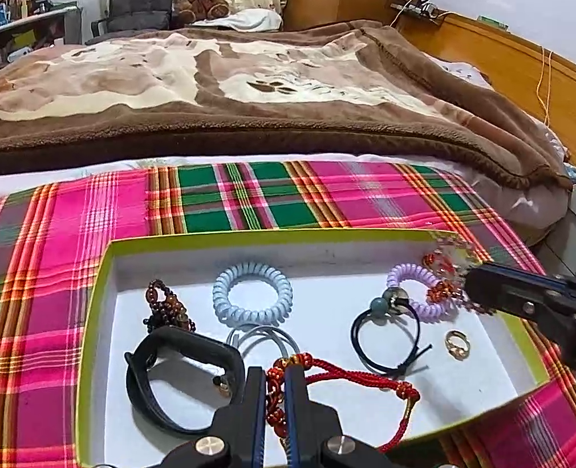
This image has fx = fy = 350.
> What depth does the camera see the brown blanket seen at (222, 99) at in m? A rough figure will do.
approx. 0.65 meters
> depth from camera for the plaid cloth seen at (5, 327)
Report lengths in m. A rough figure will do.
approx. 0.18 meters
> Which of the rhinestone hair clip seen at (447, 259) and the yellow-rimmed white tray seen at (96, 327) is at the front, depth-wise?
the yellow-rimmed white tray
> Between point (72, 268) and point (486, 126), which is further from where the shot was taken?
point (486, 126)
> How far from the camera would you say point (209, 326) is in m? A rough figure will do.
approx. 0.21 meters
